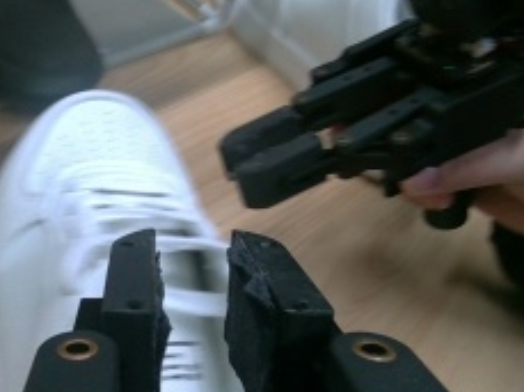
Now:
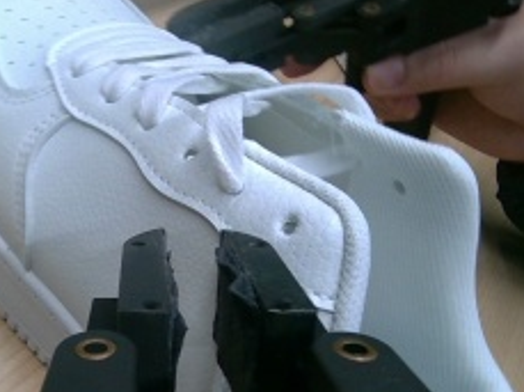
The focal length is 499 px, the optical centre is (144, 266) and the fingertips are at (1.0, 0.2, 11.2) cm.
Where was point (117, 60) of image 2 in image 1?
[95, 189]
